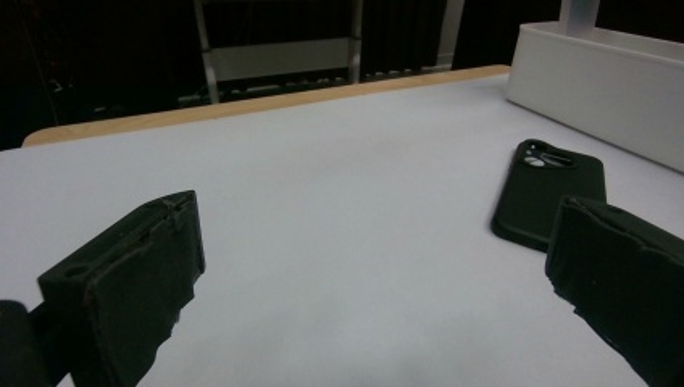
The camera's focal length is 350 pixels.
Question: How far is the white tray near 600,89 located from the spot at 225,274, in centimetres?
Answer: 41.7 cm

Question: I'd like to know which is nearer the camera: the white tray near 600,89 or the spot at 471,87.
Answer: the white tray near 600,89

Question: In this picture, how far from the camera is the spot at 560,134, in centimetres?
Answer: 40.2 cm

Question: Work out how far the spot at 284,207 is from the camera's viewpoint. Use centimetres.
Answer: 27.5 cm

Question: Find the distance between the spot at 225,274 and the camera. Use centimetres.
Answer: 21.7 cm

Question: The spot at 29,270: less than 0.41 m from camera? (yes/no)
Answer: yes

